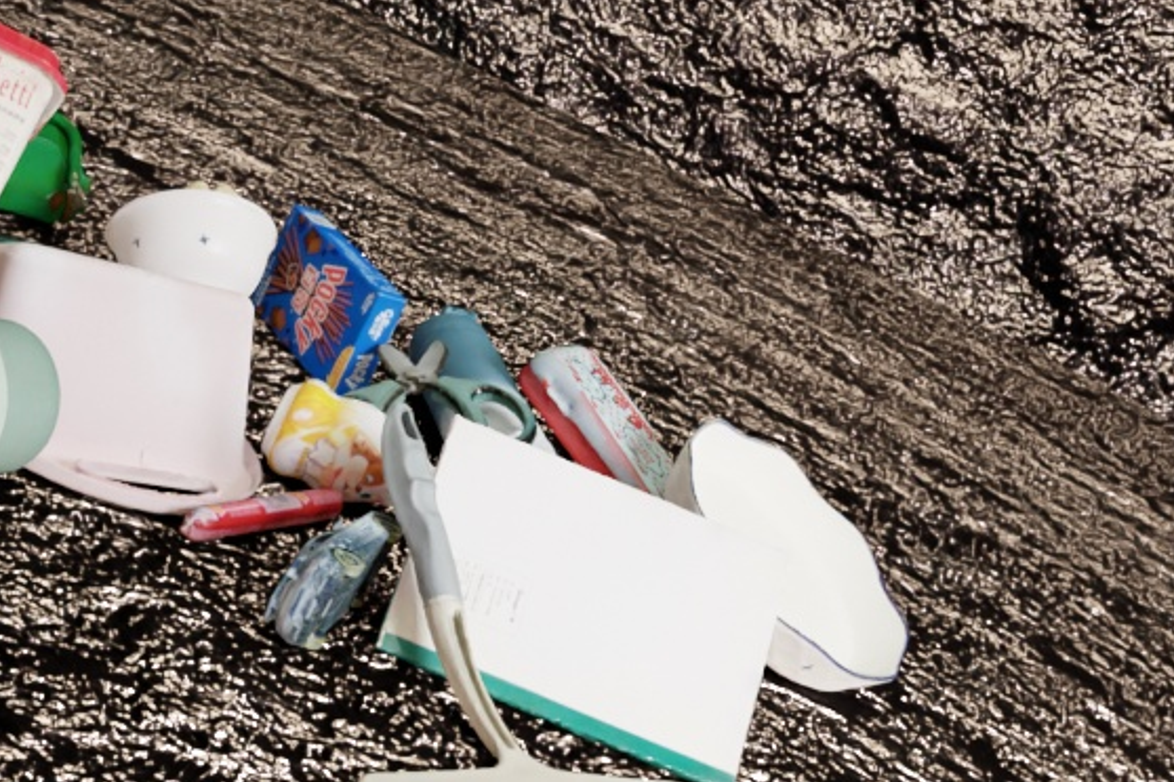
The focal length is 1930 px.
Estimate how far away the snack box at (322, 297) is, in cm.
139.5
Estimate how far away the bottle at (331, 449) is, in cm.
117.0
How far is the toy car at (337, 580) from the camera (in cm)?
101.1
